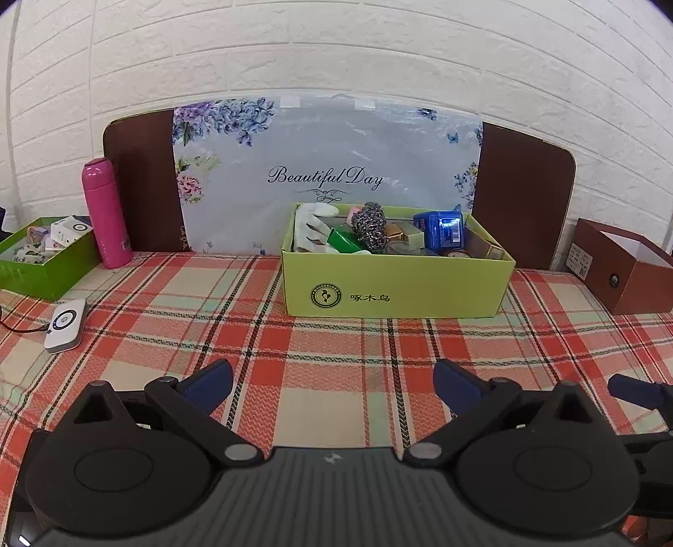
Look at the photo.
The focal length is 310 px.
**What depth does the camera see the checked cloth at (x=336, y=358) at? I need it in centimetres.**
32.0 cm

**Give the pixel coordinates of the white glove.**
(x=313, y=229)

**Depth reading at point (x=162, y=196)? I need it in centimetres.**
46.5 cm

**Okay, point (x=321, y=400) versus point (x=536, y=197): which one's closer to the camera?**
point (x=321, y=400)

